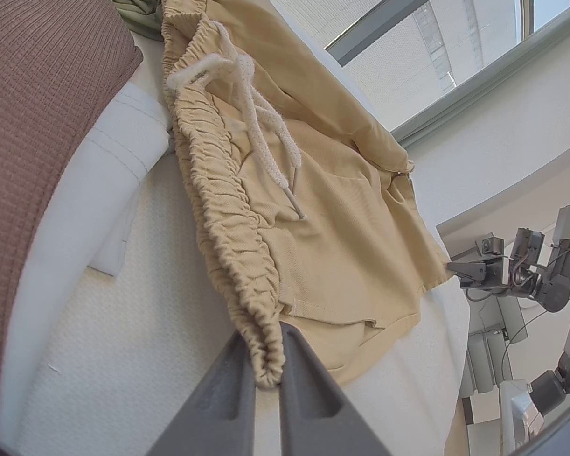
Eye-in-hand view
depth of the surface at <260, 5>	0.13 meters
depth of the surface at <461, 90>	1.48 meters
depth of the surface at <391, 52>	1.22 meters
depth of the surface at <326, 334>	0.13 meters
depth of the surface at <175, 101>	0.10 meters
